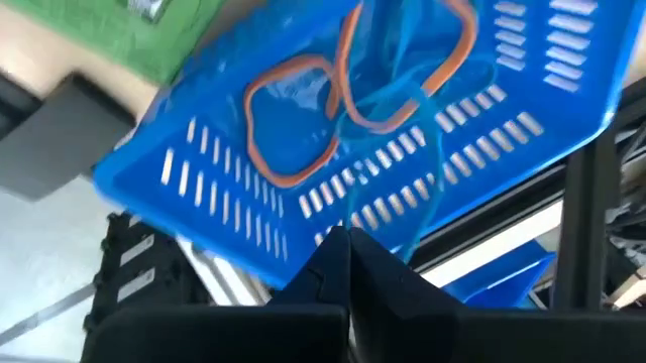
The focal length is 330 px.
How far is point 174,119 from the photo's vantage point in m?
0.079

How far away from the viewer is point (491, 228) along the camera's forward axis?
0.813ft

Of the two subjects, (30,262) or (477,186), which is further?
(30,262)

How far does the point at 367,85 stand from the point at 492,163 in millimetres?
67

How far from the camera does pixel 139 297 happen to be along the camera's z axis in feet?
0.981

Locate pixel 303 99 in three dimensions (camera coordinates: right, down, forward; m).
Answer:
(-0.007, -0.037, 0.144)

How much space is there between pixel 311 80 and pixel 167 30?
0.063m

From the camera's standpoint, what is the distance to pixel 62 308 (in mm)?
1509

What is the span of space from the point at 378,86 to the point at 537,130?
0.243ft

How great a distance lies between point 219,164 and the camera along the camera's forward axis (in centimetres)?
13.2

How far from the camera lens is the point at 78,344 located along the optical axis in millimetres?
1763

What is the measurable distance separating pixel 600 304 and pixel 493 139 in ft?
0.354

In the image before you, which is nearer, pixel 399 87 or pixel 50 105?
pixel 50 105

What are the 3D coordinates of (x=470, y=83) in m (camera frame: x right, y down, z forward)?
(0.074, -0.049, 0.159)

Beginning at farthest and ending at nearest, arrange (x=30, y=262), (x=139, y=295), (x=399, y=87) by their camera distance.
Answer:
(x=30, y=262)
(x=139, y=295)
(x=399, y=87)

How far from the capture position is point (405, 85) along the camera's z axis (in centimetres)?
14.5

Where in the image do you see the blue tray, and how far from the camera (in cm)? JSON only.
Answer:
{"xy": [373, 151], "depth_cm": 17.3}

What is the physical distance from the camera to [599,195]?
197 millimetres
